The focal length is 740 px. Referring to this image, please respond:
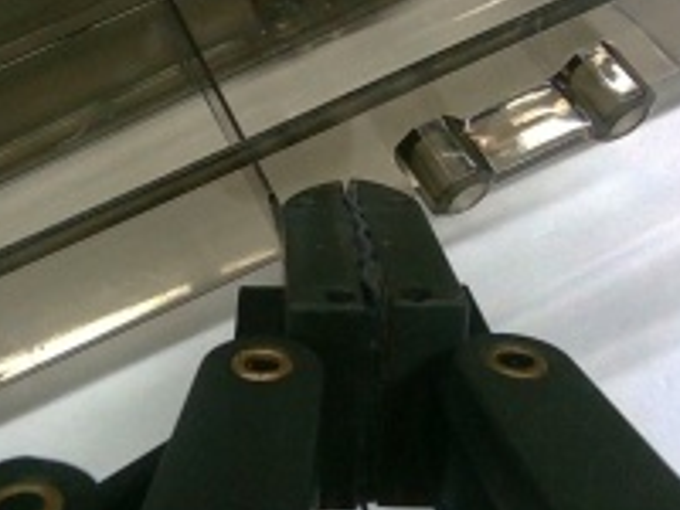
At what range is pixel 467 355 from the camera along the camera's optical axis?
2.92 inches

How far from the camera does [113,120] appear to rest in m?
0.17

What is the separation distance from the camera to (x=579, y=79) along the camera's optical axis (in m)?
0.11

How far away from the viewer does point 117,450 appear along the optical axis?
0.14m

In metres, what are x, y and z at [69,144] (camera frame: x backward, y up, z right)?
(-0.172, 0.027, -0.065)

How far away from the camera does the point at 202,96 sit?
0.18 meters

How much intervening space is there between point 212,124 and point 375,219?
9.1 centimetres

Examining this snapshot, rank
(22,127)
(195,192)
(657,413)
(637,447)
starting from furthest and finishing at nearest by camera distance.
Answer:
1. (22,127)
2. (657,413)
3. (195,192)
4. (637,447)

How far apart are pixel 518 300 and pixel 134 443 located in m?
0.08

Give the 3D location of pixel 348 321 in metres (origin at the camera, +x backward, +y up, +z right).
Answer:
(-0.076, -0.007, 0.001)

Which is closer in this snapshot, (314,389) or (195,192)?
(314,389)

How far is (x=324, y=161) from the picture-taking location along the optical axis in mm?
100

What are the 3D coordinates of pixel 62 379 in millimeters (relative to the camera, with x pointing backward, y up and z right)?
(-145, -25, -56)

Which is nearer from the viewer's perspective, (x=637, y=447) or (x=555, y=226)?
(x=637, y=447)

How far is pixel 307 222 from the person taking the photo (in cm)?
9.1

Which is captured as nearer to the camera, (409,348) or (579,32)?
(409,348)

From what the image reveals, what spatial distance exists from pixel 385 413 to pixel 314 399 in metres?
0.01

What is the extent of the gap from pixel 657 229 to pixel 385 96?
0.244 feet

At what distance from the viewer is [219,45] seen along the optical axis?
0.595 ft

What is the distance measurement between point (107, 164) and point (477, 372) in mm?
125

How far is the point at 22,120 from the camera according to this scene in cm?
17.3

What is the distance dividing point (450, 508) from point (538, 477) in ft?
0.07

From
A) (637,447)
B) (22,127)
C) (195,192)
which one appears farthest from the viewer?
(22,127)
